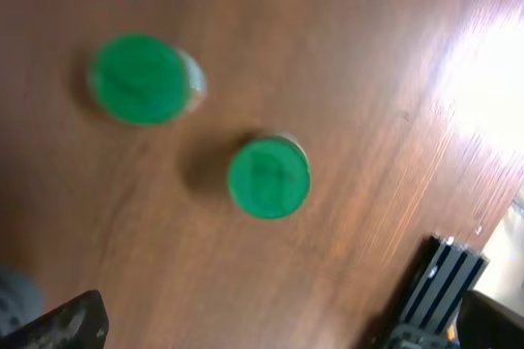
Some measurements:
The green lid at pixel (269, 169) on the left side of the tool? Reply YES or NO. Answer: YES
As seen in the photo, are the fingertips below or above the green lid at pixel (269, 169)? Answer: below
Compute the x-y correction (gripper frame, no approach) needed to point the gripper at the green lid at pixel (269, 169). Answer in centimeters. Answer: left 1.4 cm, down 2.8 cm
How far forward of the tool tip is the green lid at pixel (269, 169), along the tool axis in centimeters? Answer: about 17.6 cm
